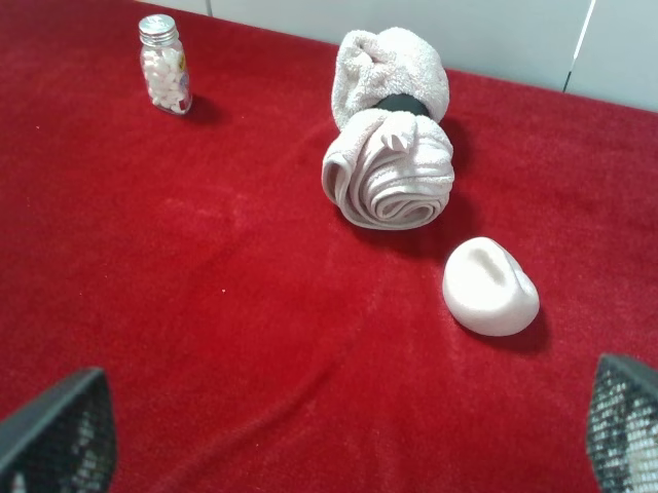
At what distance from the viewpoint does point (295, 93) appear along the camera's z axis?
62.8 centimetres

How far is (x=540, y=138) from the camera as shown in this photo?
1.923ft

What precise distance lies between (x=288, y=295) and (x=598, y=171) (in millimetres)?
301

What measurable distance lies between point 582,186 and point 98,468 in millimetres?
518

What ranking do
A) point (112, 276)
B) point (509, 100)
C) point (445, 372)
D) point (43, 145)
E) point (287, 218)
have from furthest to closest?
point (509, 100) > point (43, 145) > point (287, 218) > point (112, 276) > point (445, 372)

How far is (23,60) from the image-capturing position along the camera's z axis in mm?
660

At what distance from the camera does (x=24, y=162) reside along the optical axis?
1.830 ft

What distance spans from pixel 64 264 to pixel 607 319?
15.96 inches

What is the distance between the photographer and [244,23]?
74.5 centimetres

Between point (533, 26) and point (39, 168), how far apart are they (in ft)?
1.590

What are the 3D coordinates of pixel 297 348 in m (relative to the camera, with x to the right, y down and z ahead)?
(-0.024, 0.071, 0.436)

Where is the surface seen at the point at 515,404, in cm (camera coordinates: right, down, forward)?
(12.0, 10.2, 41.0)

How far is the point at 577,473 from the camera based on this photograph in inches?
15.00

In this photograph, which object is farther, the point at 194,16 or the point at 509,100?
the point at 194,16

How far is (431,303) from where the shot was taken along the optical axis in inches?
18.12

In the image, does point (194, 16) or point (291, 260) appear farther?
point (194, 16)

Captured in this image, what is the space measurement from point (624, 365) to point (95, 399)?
0.282 ft

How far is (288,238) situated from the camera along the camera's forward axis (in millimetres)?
502

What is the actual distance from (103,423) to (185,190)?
44.8cm

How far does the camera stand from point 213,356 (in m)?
0.433

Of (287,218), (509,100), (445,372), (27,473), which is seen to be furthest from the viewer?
(509,100)

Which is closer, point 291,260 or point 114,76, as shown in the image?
point 291,260

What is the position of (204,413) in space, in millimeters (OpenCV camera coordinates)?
(-82, 107, 406)
